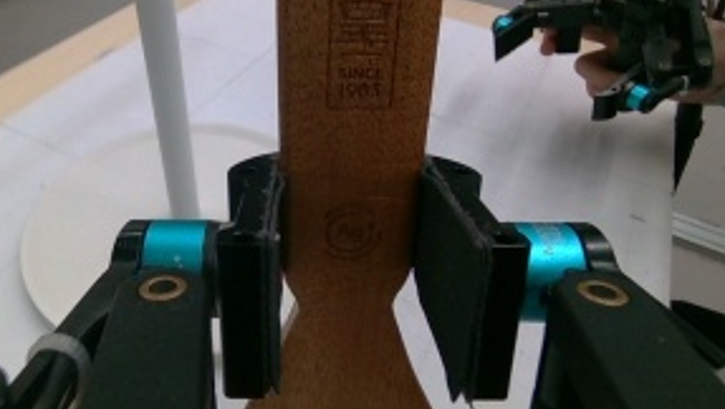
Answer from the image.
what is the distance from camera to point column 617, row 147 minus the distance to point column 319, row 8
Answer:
about 40.8 cm
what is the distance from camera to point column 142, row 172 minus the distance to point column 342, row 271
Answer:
about 28.2 cm
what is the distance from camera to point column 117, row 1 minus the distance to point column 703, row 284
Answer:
about 49.4 cm
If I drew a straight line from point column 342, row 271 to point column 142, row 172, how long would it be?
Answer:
about 32.4 cm
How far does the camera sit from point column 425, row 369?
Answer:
about 31.5 cm
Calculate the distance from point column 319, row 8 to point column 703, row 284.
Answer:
about 155.7 cm
